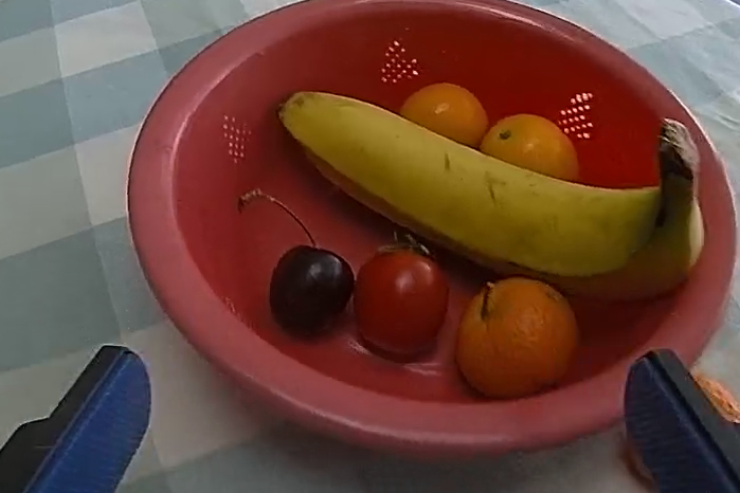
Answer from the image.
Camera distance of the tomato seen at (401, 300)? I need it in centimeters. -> ~20.1 cm
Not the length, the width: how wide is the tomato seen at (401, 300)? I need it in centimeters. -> ~3.1 cm
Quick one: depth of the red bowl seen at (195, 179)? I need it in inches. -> ~8.2 in
